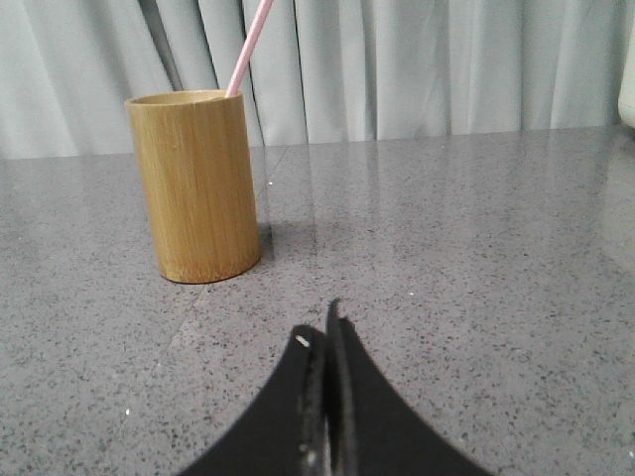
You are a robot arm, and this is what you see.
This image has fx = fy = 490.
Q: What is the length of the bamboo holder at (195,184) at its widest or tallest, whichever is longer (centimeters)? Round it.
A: 15 cm
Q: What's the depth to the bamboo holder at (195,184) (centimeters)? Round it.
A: 33 cm
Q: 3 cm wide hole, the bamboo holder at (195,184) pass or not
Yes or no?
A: No
